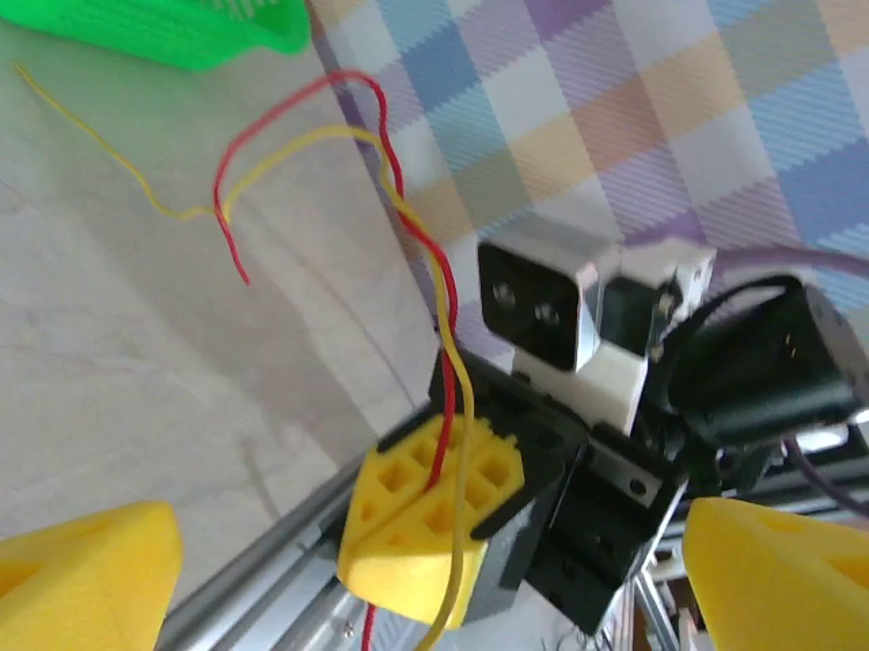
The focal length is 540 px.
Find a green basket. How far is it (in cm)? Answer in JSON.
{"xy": [194, 34], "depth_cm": 37.0}
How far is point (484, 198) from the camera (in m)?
0.731
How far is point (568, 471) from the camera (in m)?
0.181
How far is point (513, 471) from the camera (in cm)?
16.6
